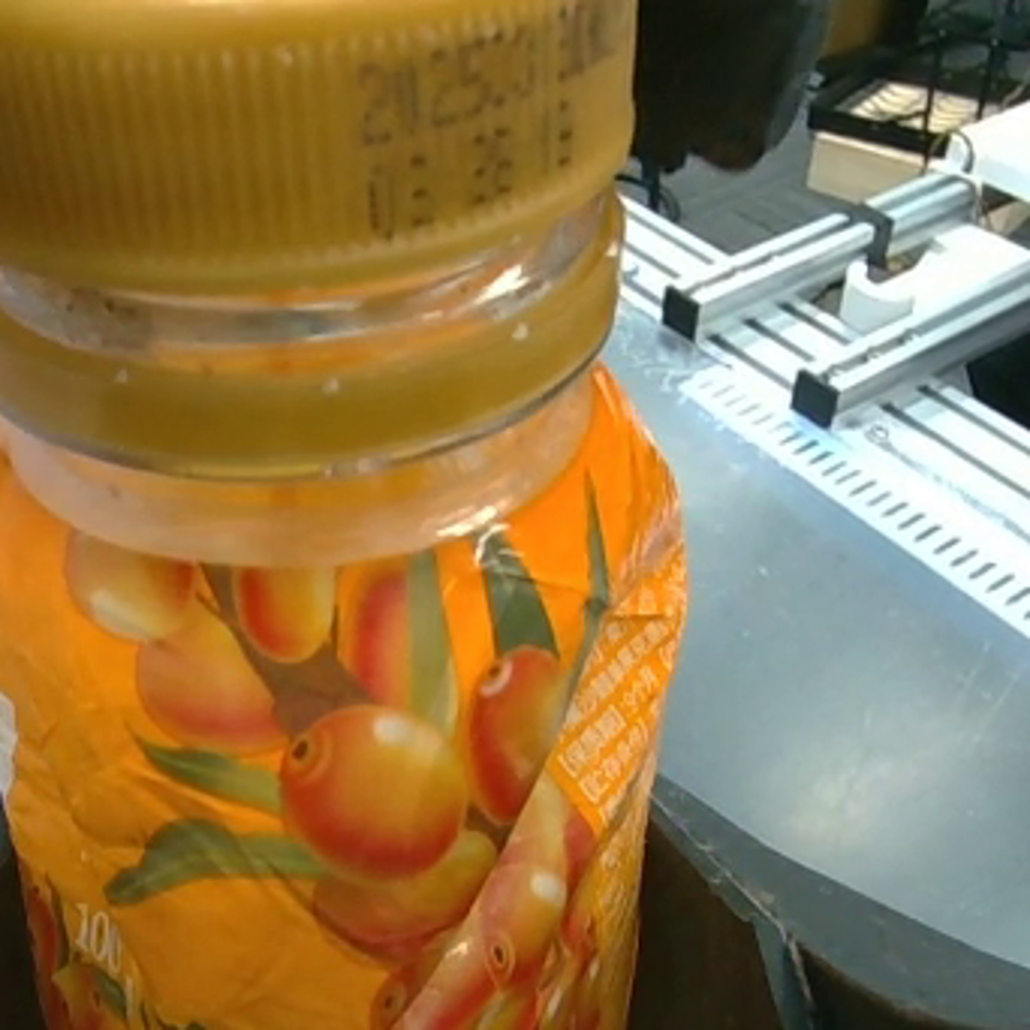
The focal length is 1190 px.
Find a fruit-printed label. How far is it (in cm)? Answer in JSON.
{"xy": [323, 808], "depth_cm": 8.1}
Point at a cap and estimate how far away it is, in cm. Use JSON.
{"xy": [152, 97], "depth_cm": 5.8}
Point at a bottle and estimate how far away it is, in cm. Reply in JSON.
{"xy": [323, 528], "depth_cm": 7.5}
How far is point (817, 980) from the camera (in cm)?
8.0
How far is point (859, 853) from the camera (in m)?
0.49
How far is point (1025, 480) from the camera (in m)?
0.64
